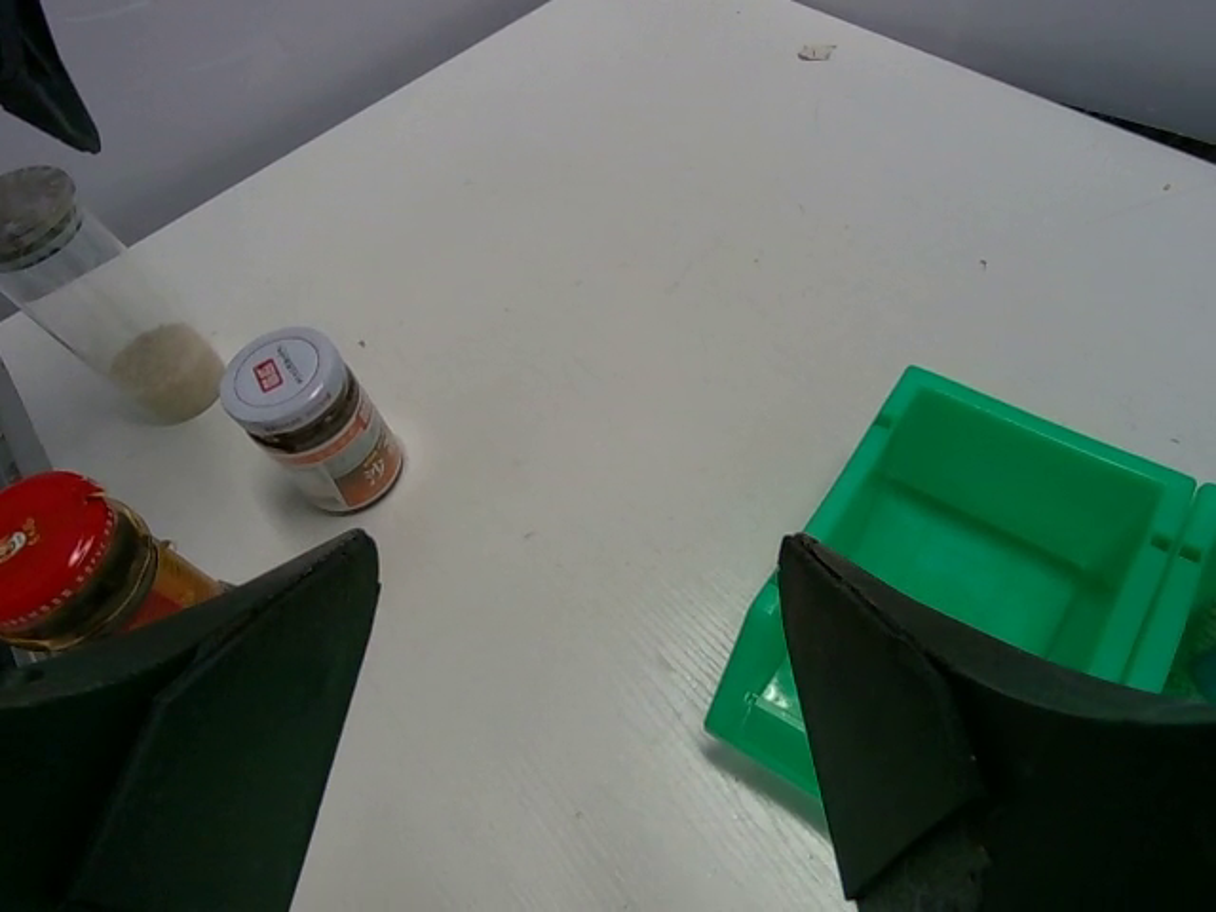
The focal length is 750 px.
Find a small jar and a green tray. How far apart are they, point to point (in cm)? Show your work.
Small jar: pixel (289, 388), depth ≈ 36.4 cm
Green tray: pixel (1023, 527), depth ≈ 35.1 cm
Difference in the image plane ≈ 36.0 cm
Depth difference = 36.4 − 35.1 = 1.3 cm
Straight-line distance = √(difference in the image plane² + depth difference²) = √(36.0² + 1.3²) = 36.0 cm
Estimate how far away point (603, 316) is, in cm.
48.8
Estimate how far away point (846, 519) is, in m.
0.32
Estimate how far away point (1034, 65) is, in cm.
56.2
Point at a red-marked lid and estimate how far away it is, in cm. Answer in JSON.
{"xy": [57, 517], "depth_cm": 28.8}
